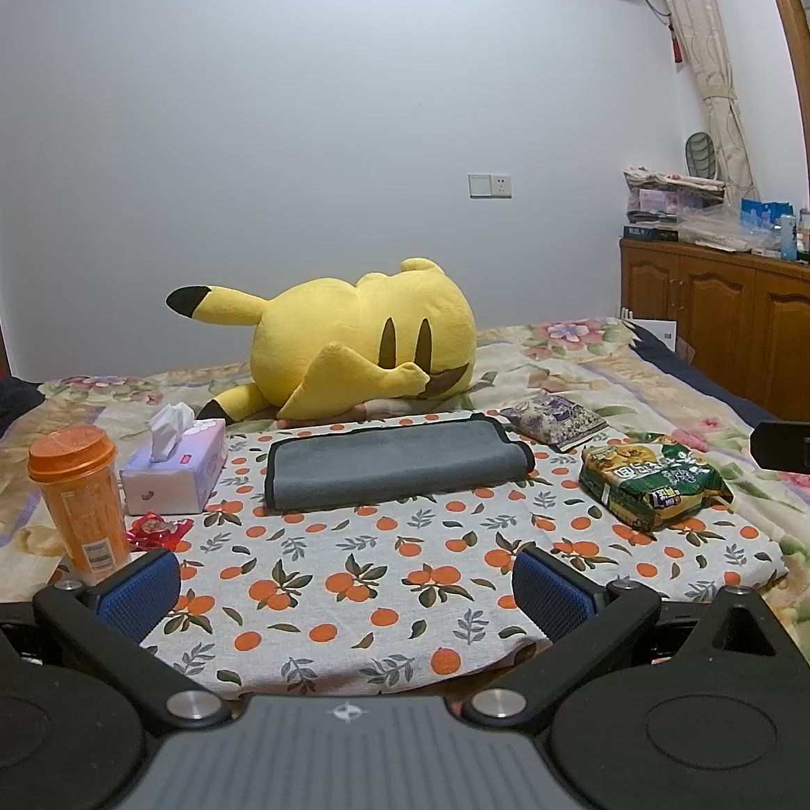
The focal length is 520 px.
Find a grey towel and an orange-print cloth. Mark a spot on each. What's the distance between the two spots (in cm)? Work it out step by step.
Grey towel: pixel (389, 461), depth: about 60.8 cm
Orange-print cloth: pixel (393, 595), depth: about 40.5 cm
Gap in the image plane: about 10.0 cm
Depth gap = 60.8 - 40.5 = 20.3 cm
Straight-line distance = sqrt(gap in the image plane^2 + depth gap^2) = sqrt(10.0^2 + 20.3^2) = 22.6 cm
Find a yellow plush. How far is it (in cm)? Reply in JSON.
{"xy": [335, 345], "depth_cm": 74.2}
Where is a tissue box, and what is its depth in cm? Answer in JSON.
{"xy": [177, 486], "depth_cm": 53.8}
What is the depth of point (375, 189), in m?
1.75
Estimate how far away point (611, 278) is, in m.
1.94
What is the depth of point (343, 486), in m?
0.55
